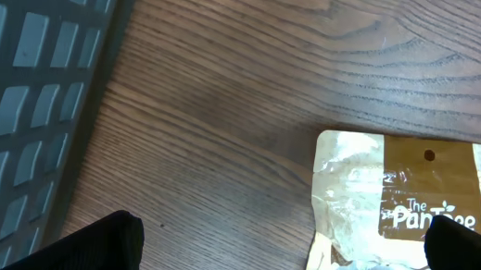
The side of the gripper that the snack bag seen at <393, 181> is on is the right.
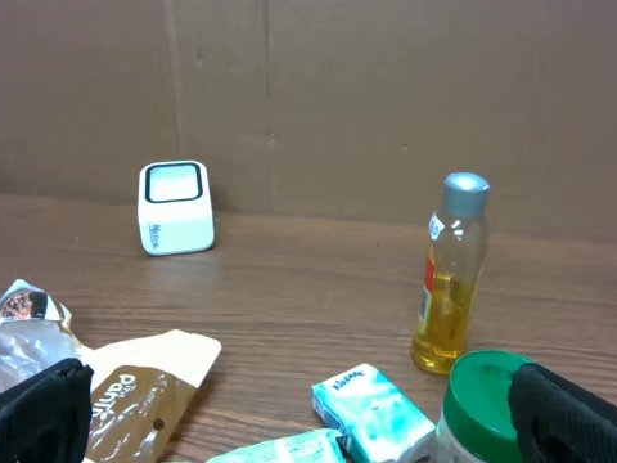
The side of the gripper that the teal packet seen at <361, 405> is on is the right.
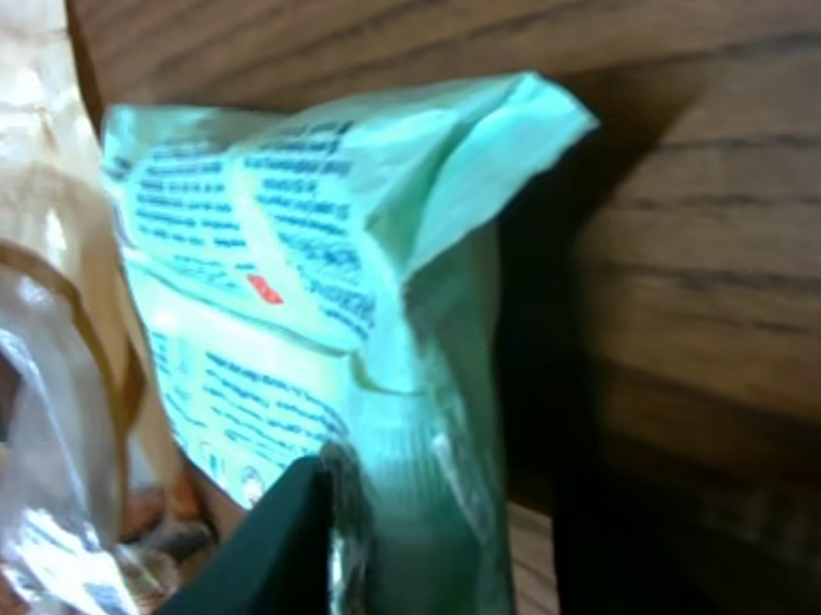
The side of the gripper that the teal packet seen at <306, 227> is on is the left.
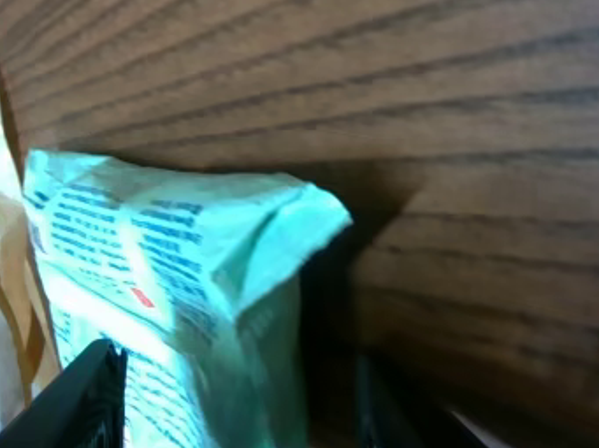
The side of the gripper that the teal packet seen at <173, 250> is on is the left.
